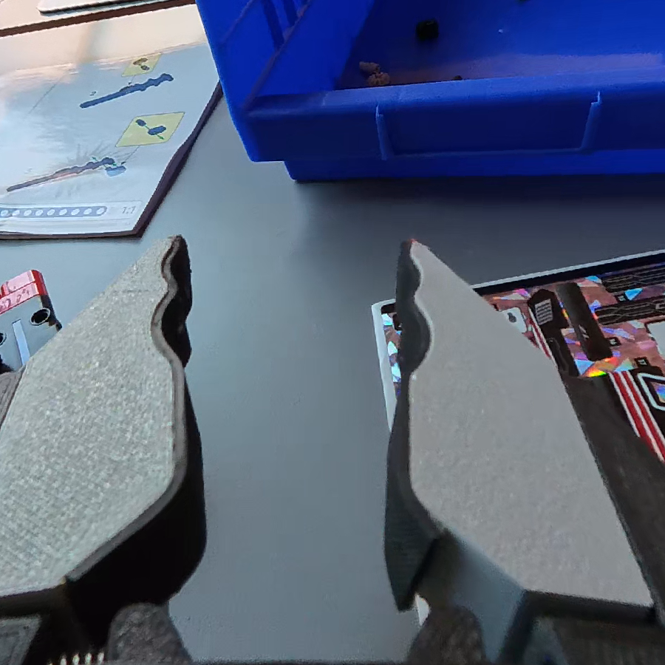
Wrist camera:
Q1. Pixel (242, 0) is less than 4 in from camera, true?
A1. no

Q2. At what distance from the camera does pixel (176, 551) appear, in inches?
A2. Looks like 2.9 in.

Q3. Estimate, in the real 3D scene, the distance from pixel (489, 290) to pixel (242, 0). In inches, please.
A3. 6.3 in or so.

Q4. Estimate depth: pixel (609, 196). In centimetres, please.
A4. Close to 24.4 cm.

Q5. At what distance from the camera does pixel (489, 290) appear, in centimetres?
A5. It's 22.5 cm away.

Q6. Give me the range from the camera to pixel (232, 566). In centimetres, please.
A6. Approximately 17.9 cm.

